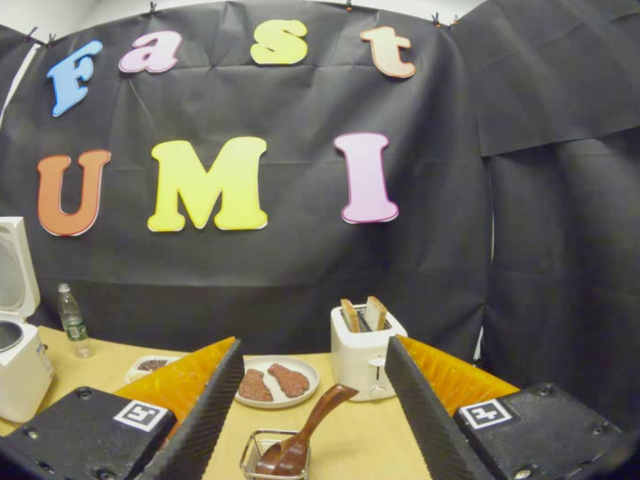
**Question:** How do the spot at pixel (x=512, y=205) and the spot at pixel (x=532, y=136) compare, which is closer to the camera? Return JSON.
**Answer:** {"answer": "spot at pixel (x=532, y=136)"}

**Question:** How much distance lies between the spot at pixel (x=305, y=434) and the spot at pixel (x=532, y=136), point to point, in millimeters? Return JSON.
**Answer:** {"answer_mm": 946}

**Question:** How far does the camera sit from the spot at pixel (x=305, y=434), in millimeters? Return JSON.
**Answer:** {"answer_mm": 272}

